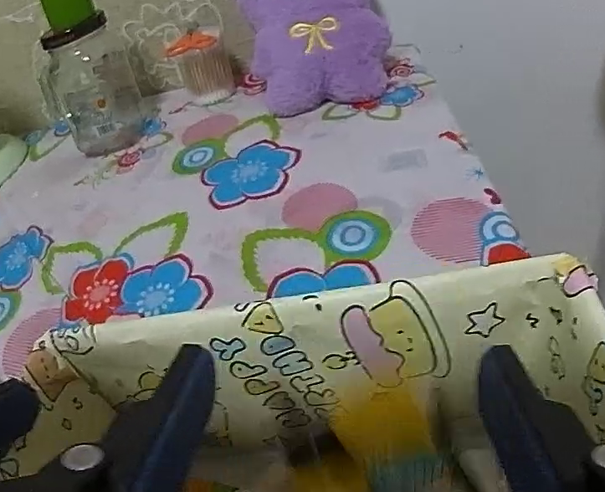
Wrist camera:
Depth comparison between the spot at (x=157, y=115) and the box at pixel (x=517, y=320): which is farther? Use a full sentence. Answer: For the spot at (x=157, y=115) versus the box at pixel (x=517, y=320), the deeper object is the spot at (x=157, y=115).
Tell me how far it is between the spot at (x=229, y=463) and the box at pixel (x=517, y=320). Use a full sentence. Answer: In the real scene, the spot at (x=229, y=463) and the box at pixel (x=517, y=320) are separated by 5.1 in, point to point.
How long would a straight line from the spot at (x=594, y=465) to the spot at (x=125, y=491) be? Use a full sentence. Answer: The distance separating the spot at (x=594, y=465) and the spot at (x=125, y=491) is roughly 2.9 in.
Depth to the spot at (x=229, y=463), please. Use a full sentence. Answer: The range from the camera to the spot at (x=229, y=463) is 8.1 in.
Give me the direct distance from the spot at (x=416, y=70) to the spot at (x=157, y=115). Use a full sentence. Answer: The distance from the spot at (x=416, y=70) to the spot at (x=157, y=115) is 11.4 in.
